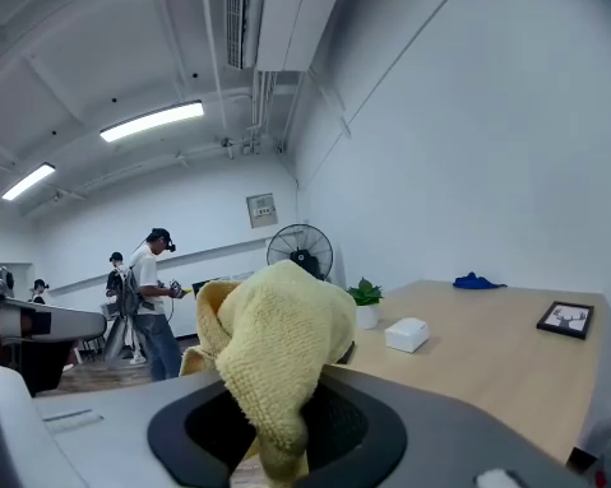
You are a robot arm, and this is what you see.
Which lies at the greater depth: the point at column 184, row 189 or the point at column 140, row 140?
the point at column 184, row 189
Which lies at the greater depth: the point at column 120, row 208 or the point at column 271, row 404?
the point at column 120, row 208
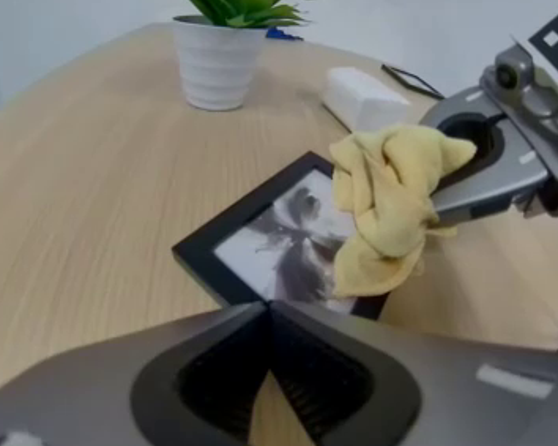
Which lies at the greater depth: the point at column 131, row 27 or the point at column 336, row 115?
the point at column 131, row 27
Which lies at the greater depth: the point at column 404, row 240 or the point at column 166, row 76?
the point at column 166, row 76
